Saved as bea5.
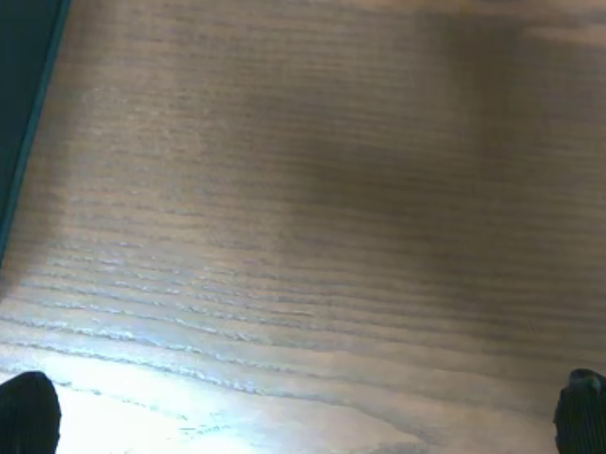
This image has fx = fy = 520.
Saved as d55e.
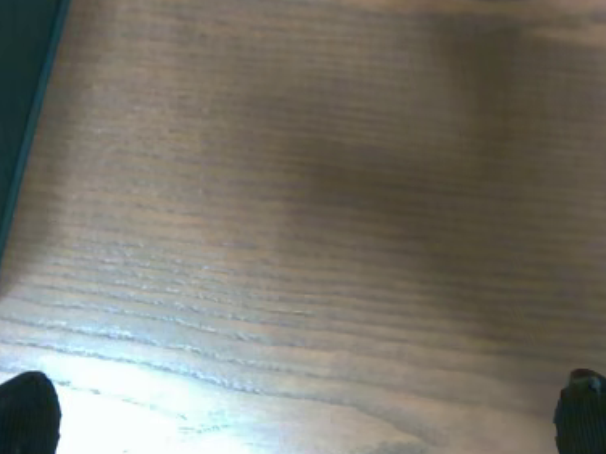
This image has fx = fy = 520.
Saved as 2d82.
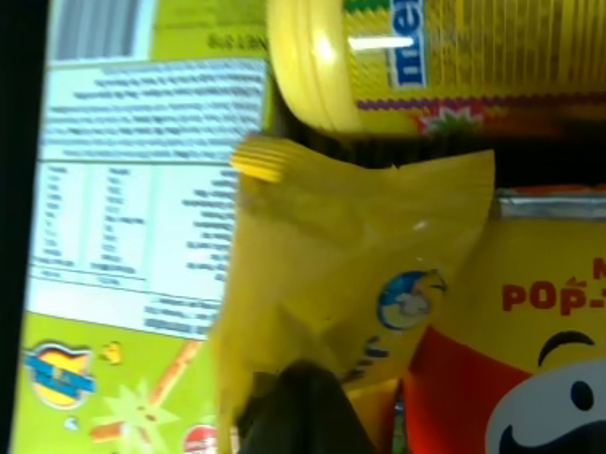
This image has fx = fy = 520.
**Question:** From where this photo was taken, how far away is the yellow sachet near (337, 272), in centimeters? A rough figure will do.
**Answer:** 9

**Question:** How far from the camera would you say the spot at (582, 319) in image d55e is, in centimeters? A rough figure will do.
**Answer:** 22

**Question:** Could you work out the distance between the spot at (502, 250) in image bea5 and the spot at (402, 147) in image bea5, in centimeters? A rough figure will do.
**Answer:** 6

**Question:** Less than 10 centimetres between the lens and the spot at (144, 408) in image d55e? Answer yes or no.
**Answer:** No

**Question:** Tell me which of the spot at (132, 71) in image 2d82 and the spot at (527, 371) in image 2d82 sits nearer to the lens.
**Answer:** spot at (527, 371) in image 2d82

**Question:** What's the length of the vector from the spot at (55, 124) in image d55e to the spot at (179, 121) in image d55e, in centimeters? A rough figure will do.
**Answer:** 5

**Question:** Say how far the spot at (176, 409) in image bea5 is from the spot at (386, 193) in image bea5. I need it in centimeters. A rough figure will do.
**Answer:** 12

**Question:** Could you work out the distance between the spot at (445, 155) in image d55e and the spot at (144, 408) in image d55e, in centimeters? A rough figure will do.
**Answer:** 16

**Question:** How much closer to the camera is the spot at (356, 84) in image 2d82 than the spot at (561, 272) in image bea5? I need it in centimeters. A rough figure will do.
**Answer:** 12

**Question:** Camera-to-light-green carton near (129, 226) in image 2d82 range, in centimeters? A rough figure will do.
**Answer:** 14

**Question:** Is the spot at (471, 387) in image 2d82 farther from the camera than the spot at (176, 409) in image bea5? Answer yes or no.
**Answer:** No

